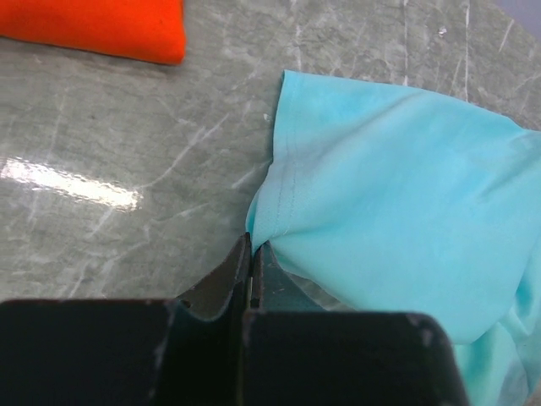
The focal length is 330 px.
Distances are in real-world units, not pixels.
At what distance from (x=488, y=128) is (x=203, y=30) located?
0.293 metres

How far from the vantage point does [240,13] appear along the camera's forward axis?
0.268 m

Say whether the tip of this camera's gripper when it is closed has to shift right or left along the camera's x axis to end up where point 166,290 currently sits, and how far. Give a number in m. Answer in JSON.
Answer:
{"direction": "left", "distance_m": 0.066}

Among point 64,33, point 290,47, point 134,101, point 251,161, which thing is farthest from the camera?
point 290,47

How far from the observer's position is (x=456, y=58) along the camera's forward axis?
0.380 m

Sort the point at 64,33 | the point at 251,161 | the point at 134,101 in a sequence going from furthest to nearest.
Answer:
the point at 251,161 → the point at 134,101 → the point at 64,33

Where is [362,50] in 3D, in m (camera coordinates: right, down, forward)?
(0.091, -0.151, 0.320)

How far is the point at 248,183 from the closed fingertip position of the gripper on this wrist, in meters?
0.117

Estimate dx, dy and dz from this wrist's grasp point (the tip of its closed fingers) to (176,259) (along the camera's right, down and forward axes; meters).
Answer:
(-0.060, 0.020, 0.084)

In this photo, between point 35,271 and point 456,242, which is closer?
point 35,271

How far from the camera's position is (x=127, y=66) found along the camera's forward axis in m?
0.228

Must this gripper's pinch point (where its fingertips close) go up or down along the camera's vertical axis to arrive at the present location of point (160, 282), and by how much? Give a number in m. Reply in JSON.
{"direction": "down", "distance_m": 0.035}

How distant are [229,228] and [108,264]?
8.6 centimetres

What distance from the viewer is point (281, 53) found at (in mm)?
282

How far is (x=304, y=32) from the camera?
293mm

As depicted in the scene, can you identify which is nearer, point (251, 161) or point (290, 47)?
point (251, 161)

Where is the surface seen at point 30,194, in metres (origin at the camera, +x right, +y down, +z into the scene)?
(-0.146, -0.007, 0.200)

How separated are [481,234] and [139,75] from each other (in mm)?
316

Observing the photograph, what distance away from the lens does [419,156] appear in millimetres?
291

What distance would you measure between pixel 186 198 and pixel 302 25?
186 millimetres

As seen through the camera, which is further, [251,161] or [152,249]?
[251,161]

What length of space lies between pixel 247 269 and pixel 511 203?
321 mm

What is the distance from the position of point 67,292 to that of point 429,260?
0.878 feet

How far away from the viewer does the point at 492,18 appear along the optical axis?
41.5 centimetres

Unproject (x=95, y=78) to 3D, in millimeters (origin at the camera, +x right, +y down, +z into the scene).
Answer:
(-116, -85, 220)

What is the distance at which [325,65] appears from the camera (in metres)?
0.300

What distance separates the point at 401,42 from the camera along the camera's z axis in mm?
344
